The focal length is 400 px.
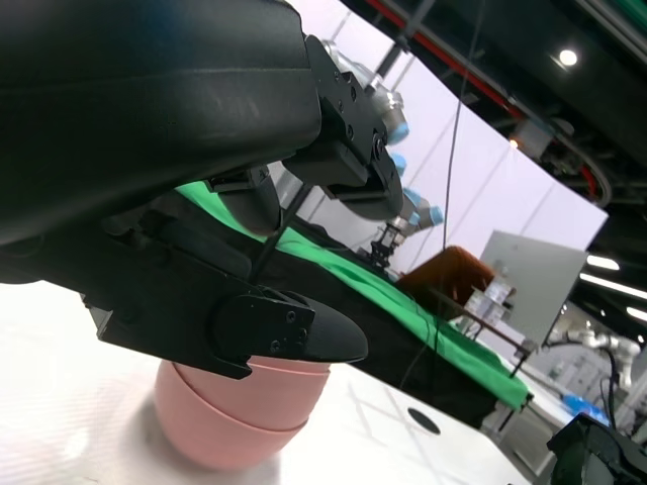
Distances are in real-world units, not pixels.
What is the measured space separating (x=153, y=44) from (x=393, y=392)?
68.1 cm

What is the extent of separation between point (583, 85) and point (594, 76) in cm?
10.5

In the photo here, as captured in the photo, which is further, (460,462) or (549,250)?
(549,250)

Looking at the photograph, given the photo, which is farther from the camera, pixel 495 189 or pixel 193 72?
pixel 495 189

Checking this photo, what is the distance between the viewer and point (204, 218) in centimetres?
85.8

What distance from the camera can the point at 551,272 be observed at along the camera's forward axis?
1.38 metres

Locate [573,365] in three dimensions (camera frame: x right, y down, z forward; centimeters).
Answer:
(270.3, 135.7, 438.3)

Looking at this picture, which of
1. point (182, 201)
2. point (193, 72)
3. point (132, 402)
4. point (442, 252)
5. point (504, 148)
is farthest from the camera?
point (504, 148)

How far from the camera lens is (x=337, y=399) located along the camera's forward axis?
51.2 cm

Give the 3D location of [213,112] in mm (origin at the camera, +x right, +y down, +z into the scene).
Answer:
(-19, -22, 68)

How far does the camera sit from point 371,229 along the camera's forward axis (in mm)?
2013

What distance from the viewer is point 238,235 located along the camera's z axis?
87.2cm

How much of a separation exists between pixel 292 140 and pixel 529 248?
5.381 ft

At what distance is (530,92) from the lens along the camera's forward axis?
13.079 feet

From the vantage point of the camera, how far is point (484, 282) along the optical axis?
1.12 meters

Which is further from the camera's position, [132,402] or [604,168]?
[604,168]

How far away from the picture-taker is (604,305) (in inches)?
210.86

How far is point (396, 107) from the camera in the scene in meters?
1.73

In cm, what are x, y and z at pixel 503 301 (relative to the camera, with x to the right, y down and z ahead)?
(47.0, 15.9, 107.2)

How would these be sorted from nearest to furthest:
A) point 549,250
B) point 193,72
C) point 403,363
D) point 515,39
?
point 193,72 < point 403,363 < point 549,250 < point 515,39

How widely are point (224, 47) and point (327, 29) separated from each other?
212.6cm

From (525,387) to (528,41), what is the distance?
10.244 feet

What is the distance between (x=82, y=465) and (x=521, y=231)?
2.39 meters
